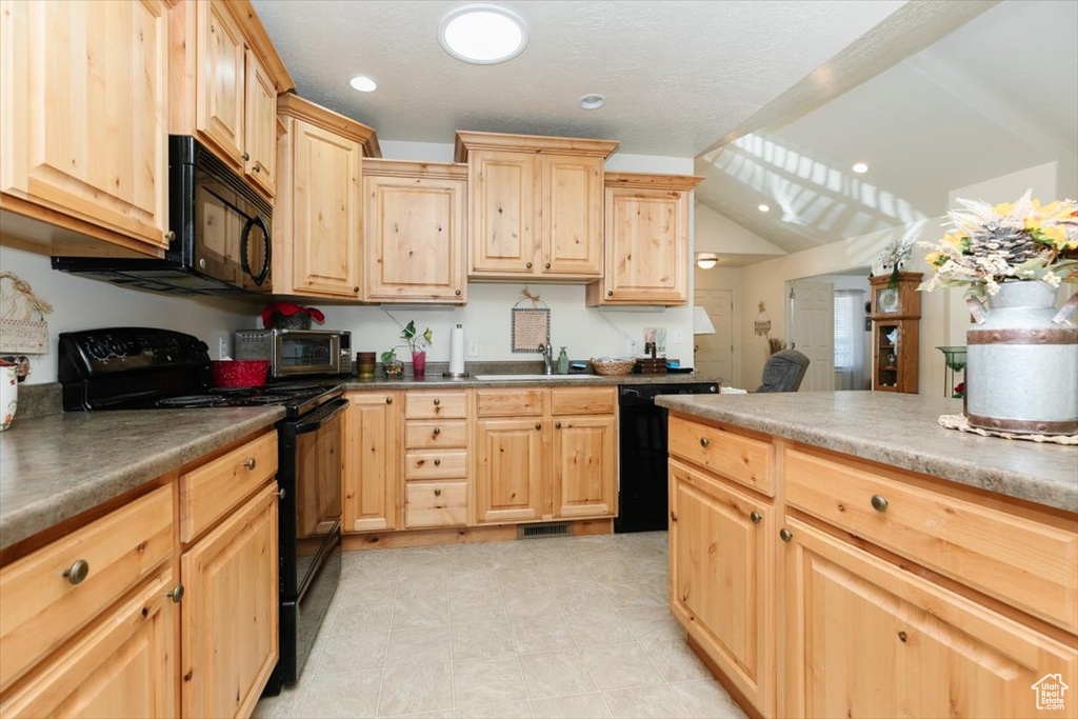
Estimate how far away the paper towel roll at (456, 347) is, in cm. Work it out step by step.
Endpoints: (456, 323), (456, 377)
True size: about 34.8 cm
Apparent size = 377 - 323 = 54 px
Focal length: about 490 px
Depth = focal length * true size / apparent size = 490 * 34.8 / 54 = 315.8 cm
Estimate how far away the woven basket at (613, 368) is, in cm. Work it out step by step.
Endpoints: (589, 363), (635, 363)
True size: about 30.6 cm
Apparent size = 635 - 589 = 46 px
Depth = focal length * true size / apparent size = 490 * 30.6 / 46 = 326.0 cm
